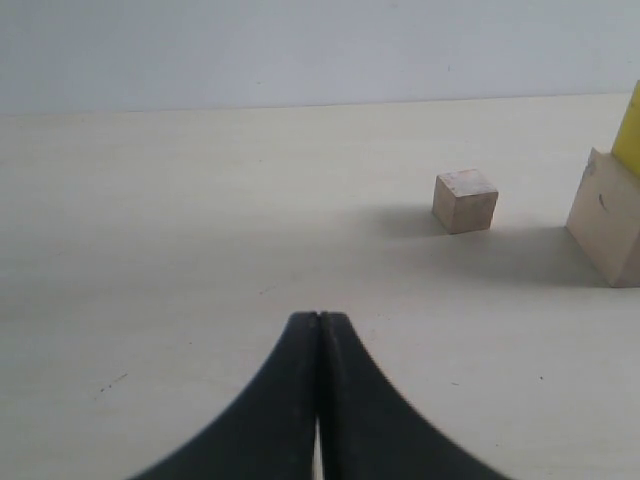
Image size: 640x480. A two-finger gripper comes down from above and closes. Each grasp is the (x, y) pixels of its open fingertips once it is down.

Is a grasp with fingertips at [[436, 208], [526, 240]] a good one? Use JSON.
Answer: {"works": false, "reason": "finger_hits_object"}

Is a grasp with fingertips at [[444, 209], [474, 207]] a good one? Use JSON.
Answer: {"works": false, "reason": "too_narrow"}

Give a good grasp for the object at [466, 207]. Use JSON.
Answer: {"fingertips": [[420, 211], [498, 206]]}

